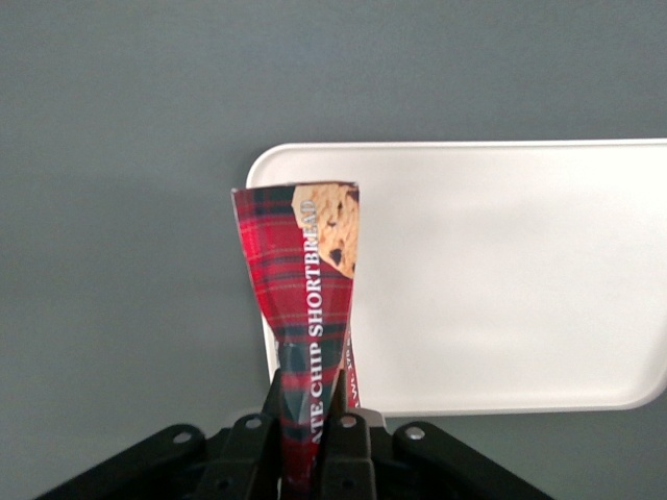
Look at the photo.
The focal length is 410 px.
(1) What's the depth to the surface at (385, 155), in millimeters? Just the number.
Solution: 293
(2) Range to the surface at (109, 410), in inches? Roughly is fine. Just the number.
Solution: 15
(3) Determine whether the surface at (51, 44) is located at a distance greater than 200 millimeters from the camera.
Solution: Yes
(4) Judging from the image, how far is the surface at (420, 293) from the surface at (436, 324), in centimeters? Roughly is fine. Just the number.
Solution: 4
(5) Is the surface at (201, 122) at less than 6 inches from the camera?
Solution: No
